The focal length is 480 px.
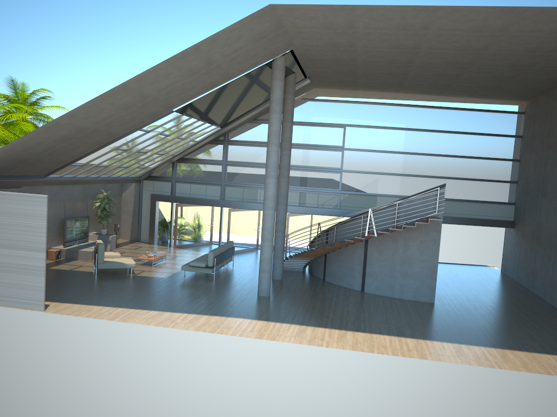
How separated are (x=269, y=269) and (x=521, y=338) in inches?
266

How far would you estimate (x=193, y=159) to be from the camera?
69.2 ft

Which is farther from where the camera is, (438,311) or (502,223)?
(502,223)

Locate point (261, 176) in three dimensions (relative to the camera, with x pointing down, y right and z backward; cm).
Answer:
(-134, -72, -2035)

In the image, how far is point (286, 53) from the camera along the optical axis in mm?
13563

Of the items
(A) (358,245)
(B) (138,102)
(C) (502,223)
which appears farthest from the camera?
(C) (502,223)

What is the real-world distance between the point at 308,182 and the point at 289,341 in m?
10.4

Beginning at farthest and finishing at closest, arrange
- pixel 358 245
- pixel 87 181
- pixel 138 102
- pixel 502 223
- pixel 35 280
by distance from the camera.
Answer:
pixel 502 223 → pixel 87 181 → pixel 358 245 → pixel 138 102 → pixel 35 280

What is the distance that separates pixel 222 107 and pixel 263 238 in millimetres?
4962

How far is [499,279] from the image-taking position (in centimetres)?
1891

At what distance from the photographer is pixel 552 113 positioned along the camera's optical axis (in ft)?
54.7

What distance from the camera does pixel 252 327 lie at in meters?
11.2

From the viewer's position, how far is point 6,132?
19.6 meters

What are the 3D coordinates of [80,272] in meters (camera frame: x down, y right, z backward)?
(2.07, -6.35, -15.50)

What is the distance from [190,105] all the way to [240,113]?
3.89m

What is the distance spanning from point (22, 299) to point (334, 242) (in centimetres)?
853

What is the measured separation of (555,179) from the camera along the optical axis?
16000 millimetres

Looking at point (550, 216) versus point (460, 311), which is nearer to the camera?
point (460, 311)

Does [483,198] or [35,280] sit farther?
[483,198]

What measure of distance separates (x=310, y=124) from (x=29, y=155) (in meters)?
10.9

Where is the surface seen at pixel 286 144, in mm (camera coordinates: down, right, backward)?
(-2126, 262, -16046)

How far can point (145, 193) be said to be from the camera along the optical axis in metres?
22.1

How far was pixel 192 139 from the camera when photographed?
1883cm
